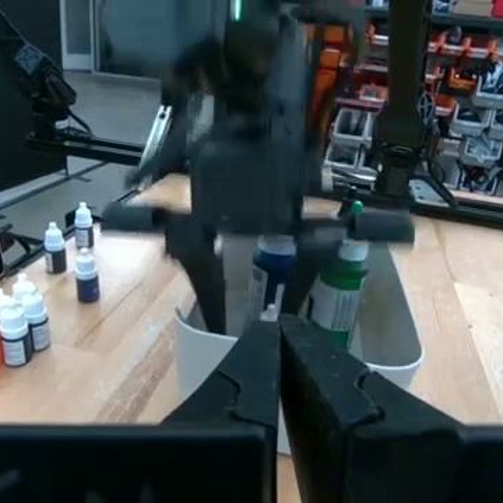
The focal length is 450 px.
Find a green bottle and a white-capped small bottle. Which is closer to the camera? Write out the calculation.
Green bottle: pixel (334, 299), depth ~ 32.2 cm
White-capped small bottle: pixel (55, 243), depth ~ 42.3 cm
Compare the depths: 32.2 < 42.3
Answer: green bottle
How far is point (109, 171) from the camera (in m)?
3.230
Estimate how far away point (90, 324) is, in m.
0.368
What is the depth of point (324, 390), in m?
0.069
